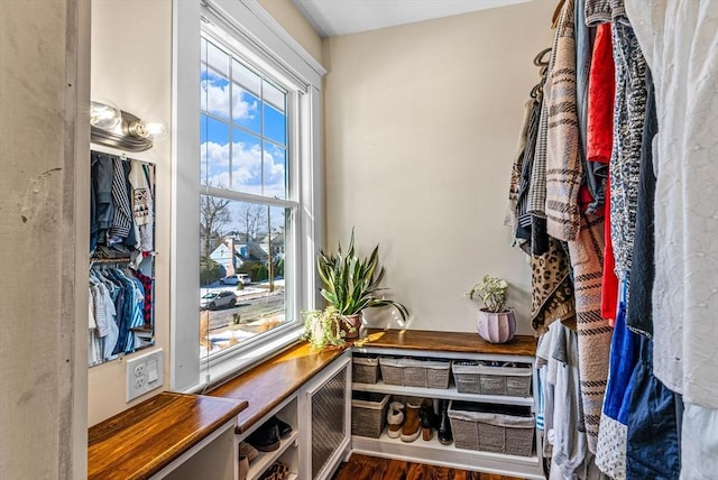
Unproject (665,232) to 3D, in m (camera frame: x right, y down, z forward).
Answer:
(0.43, -0.01, 0.54)

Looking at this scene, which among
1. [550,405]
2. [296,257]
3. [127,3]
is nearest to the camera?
[127,3]

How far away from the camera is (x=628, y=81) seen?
737mm

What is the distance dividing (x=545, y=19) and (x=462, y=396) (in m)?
2.31

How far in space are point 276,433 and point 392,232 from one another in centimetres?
146

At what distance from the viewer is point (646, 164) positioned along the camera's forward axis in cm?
62

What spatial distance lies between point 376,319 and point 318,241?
67cm

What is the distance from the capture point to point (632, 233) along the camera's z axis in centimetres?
74

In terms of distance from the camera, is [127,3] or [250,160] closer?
[127,3]

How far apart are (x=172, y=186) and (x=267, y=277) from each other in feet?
2.99

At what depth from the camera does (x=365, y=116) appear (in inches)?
107

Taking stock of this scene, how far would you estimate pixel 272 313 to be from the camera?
7.56 ft

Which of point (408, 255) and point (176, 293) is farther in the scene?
point (408, 255)

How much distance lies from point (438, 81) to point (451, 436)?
2.22m

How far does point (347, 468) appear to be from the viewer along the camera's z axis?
215 centimetres

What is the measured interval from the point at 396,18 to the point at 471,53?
1.82ft

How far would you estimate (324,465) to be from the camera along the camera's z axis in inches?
76.5

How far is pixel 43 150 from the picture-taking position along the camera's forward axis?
12.7 inches

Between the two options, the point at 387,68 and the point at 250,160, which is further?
the point at 387,68

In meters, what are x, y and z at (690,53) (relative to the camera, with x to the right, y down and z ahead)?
(0.42, -0.24, 0.49)

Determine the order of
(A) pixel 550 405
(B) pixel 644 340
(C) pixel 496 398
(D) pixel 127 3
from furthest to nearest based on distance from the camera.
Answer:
(C) pixel 496 398 → (A) pixel 550 405 → (D) pixel 127 3 → (B) pixel 644 340

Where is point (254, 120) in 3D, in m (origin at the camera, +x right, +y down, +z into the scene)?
(-0.59, -0.68, 2.18)

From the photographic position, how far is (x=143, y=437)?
3.64ft
